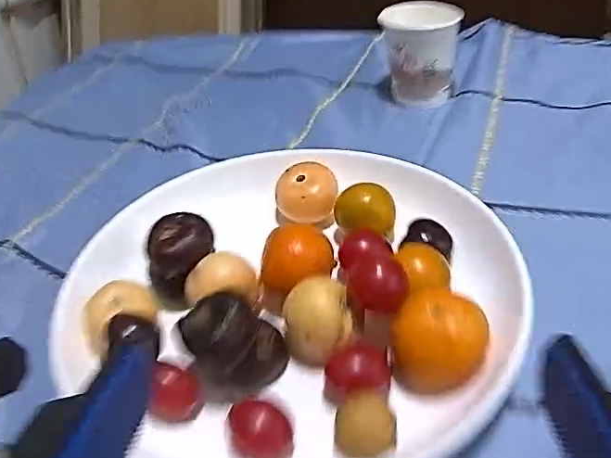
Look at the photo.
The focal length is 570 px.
Check whether the tan round fruit at pixel x=316, y=311 measures more than 57 mm from side to side. Answer yes or no. Answer: no
Jaw opening for the paper cup at pixel x=419, y=30? Reply in plain English. Answer: Around 59 mm across.
Give me a length estimate for the paper cup at pixel x=419, y=30. Reply in plain English. Answer: Around 99 mm long.
Does the tan round fruit at pixel x=316, y=311 or the paper cup at pixel x=419, y=30 sit farther from the camera? Reply in plain English. Answer: The paper cup is the farther one.
